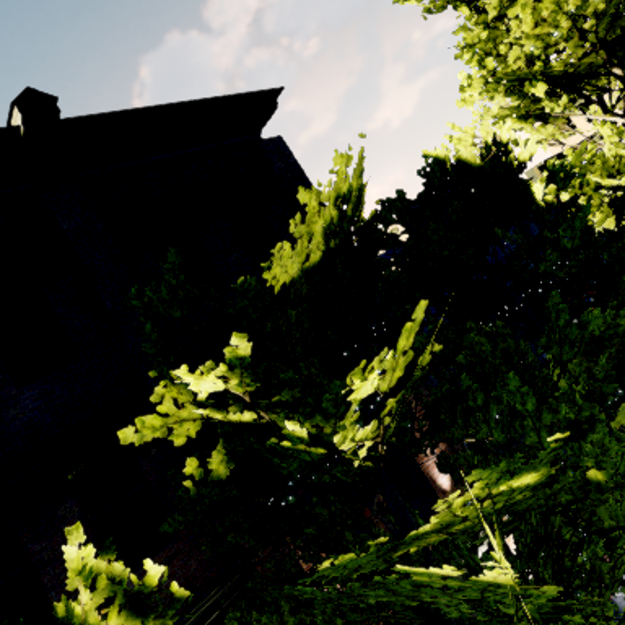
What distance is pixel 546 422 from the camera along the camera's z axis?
523 cm

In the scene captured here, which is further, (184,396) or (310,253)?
(310,253)

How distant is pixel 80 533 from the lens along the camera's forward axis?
11.8 ft

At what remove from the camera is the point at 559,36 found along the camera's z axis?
15.0 meters

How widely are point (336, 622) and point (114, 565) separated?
113 inches

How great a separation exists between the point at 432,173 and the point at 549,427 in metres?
4.66

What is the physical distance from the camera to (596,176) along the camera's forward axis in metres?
15.3

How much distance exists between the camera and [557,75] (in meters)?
15.2

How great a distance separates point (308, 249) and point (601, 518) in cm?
407

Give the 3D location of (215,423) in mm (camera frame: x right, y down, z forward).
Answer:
(-1343, 1485, 6919)

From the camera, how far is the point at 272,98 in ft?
39.0

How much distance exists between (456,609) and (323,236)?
12.0 ft

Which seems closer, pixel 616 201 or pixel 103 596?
pixel 103 596

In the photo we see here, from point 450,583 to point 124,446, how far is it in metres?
5.19

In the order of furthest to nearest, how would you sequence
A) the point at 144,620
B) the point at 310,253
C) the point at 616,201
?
the point at 616,201 > the point at 310,253 > the point at 144,620

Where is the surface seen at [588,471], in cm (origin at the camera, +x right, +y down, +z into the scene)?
(253, 148, 528)

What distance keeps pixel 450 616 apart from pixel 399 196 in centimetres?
619

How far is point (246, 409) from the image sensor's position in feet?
16.4

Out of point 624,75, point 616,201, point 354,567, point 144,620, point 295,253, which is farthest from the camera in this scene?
point 624,75

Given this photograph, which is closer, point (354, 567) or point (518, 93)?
point (354, 567)

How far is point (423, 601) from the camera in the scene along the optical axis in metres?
4.80

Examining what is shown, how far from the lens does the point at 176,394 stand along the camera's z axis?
15.2 ft

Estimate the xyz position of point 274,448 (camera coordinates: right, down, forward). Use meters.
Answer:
(-0.39, 1.26, 4.88)
